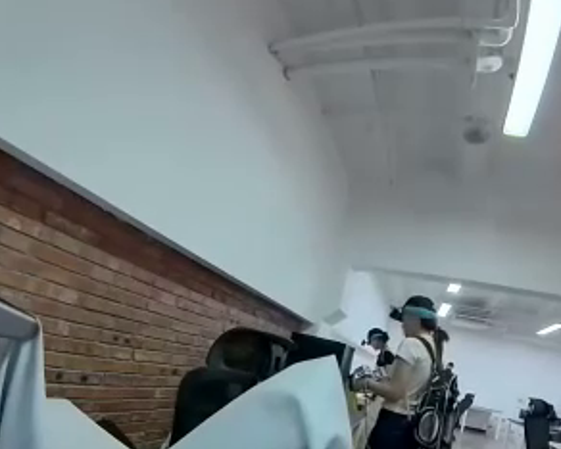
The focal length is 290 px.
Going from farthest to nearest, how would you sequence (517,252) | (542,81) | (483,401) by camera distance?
(483,401), (517,252), (542,81)

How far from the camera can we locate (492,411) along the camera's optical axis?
10.104 feet

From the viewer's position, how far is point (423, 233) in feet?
8.757

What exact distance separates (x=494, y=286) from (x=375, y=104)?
1.909m

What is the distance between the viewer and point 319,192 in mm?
2563

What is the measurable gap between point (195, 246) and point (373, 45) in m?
1.440

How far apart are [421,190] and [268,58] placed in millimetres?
1996

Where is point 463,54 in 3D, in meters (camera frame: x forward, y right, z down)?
(1.432, 0.966, -1.018)

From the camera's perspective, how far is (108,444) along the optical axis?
550 millimetres

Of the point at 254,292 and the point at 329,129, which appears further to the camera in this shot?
the point at 329,129

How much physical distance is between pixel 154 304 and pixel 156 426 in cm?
64.4

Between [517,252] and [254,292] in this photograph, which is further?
[517,252]

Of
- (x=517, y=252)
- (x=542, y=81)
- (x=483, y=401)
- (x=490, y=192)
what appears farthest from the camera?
(x=483, y=401)

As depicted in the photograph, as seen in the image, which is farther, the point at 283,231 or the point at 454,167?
the point at 454,167

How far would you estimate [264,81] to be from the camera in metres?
1.754

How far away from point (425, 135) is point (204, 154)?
6.484ft

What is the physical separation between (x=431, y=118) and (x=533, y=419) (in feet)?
8.613

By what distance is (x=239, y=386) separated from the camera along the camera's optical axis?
78.2 cm

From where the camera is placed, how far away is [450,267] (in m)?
2.396

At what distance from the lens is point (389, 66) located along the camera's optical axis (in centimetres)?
167.5

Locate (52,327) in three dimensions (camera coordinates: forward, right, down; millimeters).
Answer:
(878, -827, 308)

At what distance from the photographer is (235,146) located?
157.0 cm

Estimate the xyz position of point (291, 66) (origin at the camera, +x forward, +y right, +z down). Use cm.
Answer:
(194.6, 5.0, -106.1)
